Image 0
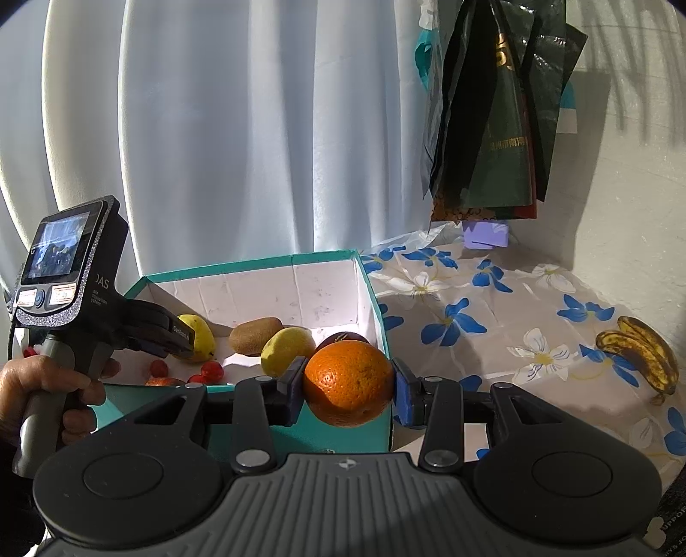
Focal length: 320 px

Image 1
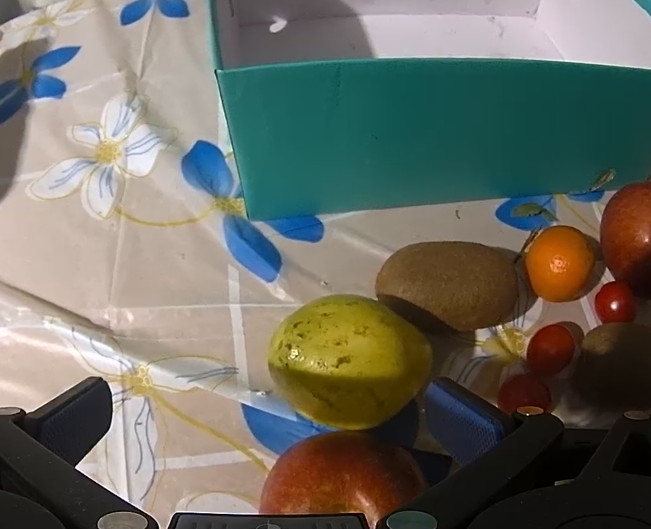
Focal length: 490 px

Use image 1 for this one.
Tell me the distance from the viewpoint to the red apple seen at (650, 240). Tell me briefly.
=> It's about 226 mm away.
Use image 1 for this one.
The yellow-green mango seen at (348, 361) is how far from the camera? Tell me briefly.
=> Around 183 mm.
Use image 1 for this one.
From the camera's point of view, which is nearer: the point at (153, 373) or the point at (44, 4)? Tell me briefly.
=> The point at (153, 373) is closer.
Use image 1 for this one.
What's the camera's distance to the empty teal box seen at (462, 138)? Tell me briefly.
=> Around 237 mm.
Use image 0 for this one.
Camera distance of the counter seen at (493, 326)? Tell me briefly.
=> The counter seen at (493, 326) sits about 396 mm away.
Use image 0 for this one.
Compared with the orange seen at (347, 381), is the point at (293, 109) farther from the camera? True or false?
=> true
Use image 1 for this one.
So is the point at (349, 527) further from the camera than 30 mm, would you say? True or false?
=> true
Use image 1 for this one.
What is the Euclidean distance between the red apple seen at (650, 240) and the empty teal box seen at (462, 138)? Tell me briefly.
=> approx 120 mm
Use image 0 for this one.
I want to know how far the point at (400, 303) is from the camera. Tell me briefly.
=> It's about 467 mm away.
